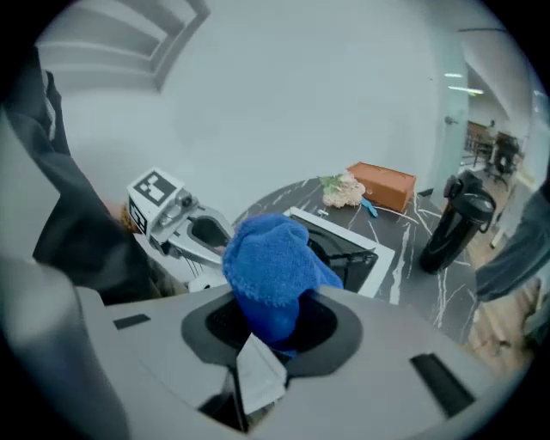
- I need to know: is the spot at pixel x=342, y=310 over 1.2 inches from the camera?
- Yes
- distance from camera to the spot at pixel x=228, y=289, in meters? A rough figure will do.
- 0.08 meters
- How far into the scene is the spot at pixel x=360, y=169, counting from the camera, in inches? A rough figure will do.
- 17 inches
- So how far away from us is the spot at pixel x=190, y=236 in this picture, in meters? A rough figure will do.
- 0.18 meters
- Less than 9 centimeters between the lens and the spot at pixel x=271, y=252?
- Yes
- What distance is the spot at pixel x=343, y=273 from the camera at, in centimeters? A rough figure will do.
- 18 centimeters
